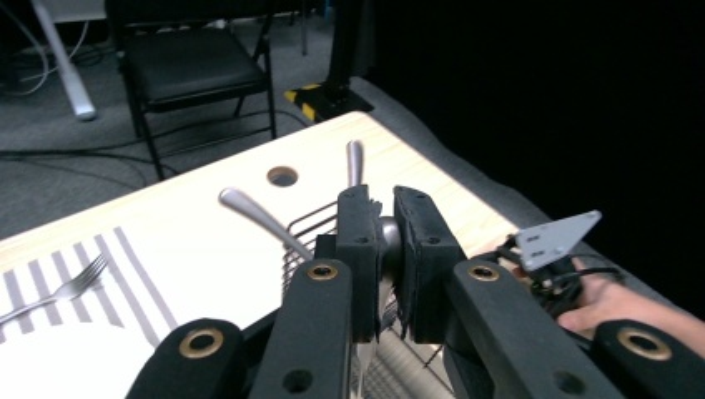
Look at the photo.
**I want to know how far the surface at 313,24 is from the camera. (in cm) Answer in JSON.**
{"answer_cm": 263.2}

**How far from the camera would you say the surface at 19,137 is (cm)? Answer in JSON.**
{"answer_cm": 142.4}

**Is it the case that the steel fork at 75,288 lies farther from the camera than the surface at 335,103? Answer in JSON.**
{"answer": false}

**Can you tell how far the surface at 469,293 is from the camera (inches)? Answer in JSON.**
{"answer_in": 2.6}

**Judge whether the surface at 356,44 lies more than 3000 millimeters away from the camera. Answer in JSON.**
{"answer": false}

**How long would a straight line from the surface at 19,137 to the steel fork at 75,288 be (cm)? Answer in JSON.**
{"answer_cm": 148.0}

